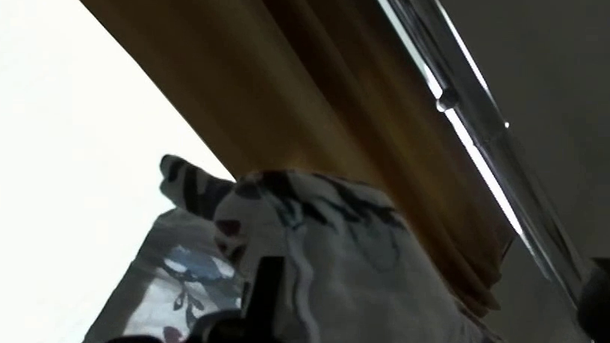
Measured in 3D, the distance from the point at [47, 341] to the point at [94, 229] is 0.197 meters.
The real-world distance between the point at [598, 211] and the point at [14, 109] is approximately 1.561 meters.
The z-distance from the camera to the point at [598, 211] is 1.636 meters.
